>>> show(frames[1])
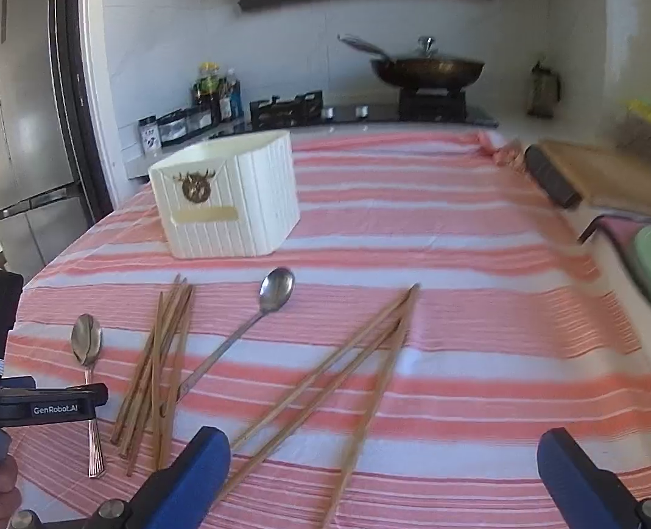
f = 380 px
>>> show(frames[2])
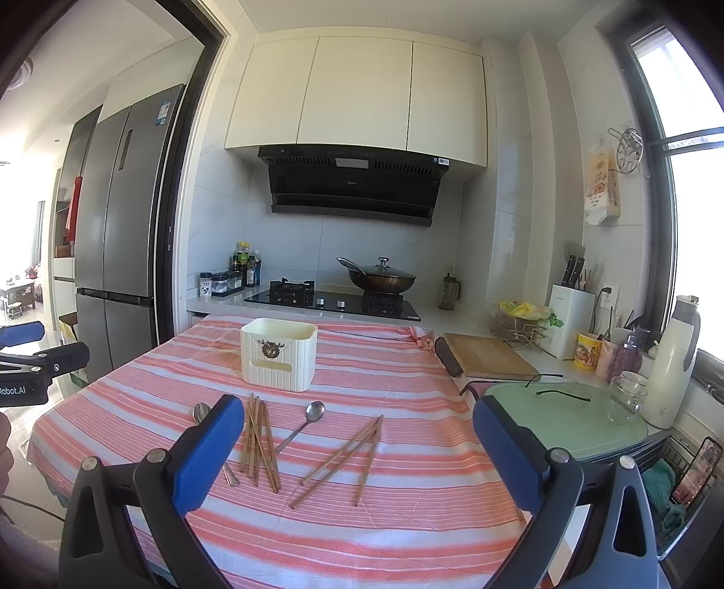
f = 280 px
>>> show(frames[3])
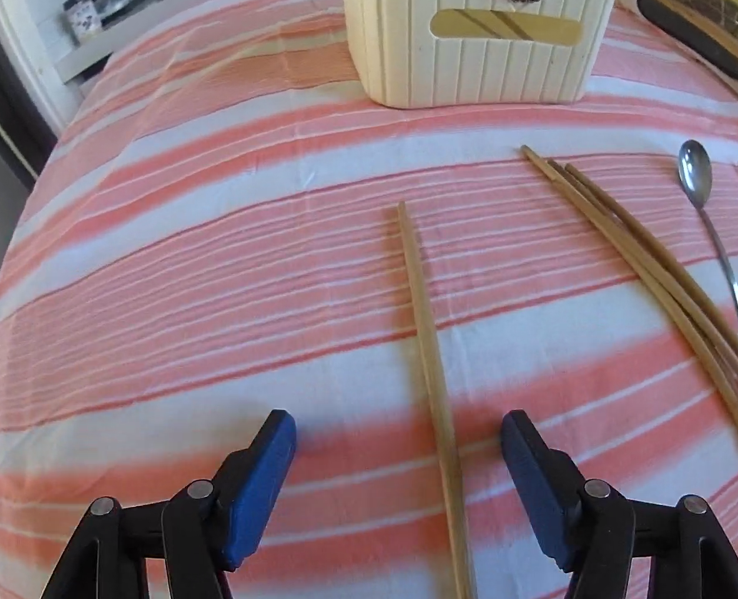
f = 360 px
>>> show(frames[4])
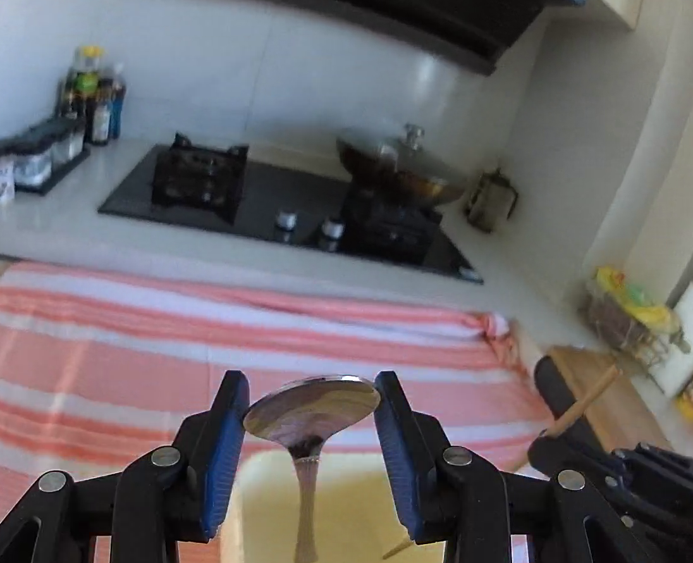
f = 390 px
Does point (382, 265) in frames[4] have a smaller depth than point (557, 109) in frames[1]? yes
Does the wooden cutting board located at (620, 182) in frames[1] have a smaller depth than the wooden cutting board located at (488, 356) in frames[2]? yes
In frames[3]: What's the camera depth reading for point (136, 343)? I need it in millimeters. 138 mm
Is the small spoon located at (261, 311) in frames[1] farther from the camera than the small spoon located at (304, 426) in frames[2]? no
